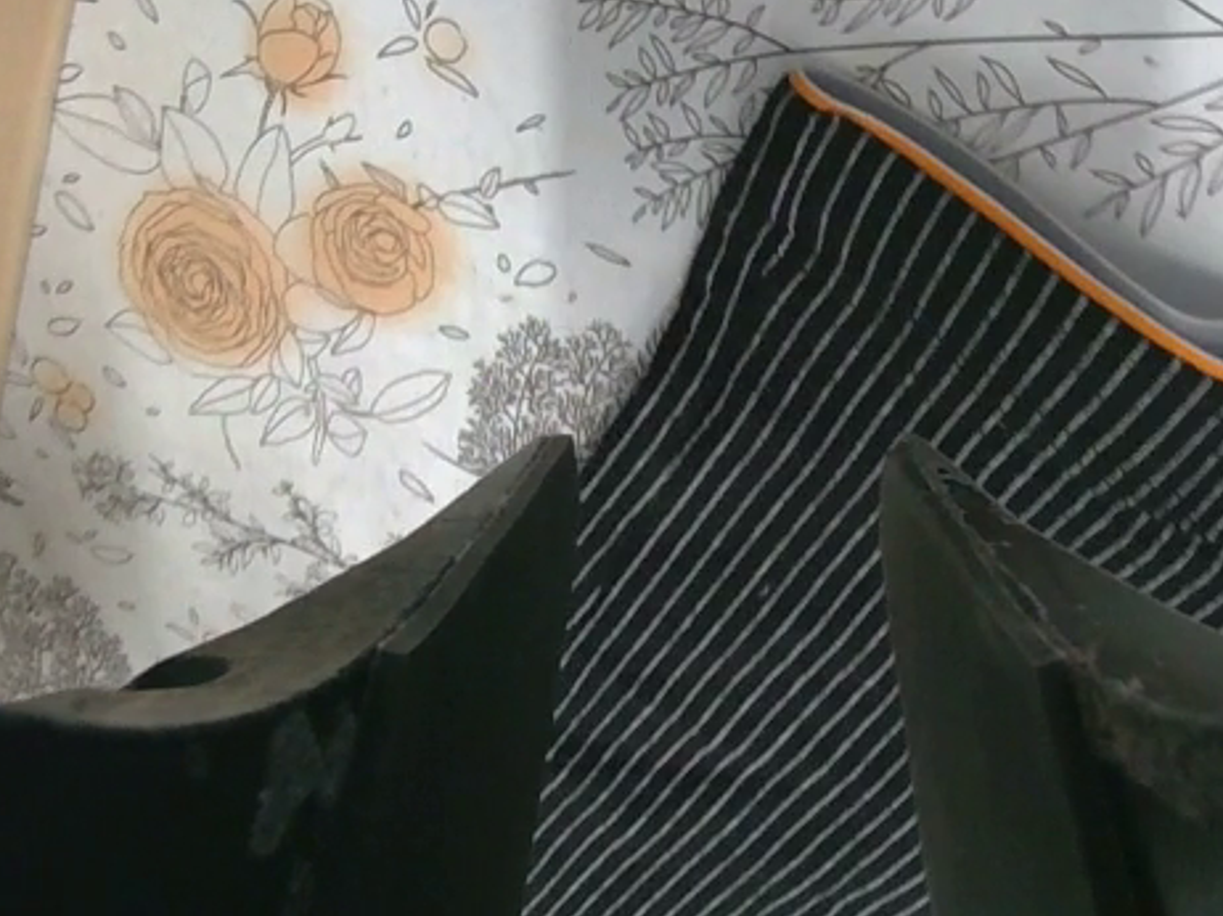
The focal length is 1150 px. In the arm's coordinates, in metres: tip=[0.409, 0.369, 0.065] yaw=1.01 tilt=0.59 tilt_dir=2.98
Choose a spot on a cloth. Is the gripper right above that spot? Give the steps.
Cloth: at (872, 326)
Spot straight below the gripper: (804, 329)
Error right in the picture ≈ 0.011 m
Error up in the picture ≈ 0.001 m
Picture right, in the arm's axes = (cos(yaw), sin(yaw)) = (cos(1.01), sin(1.01)) = (0.532, 0.847)
Picture up, in the arm's axes = (-sin(yaw), cos(yaw)) = (-0.847, 0.532)
Move = error right * picture right + error up * picture up = 0.011 * (0.532, 0.847) + 0.001 * (-0.847, 0.532) = (0.005, 0.010) m
Target = tip + move = (0.409, 0.369) + (0.005, 0.010) = (0.414, 0.379) m
Length of the move = sqrt(0.005^2 + 0.010^2) = 0.011 m
Lined up (within 0.02 m)? 0.011 < 0.02, so yes
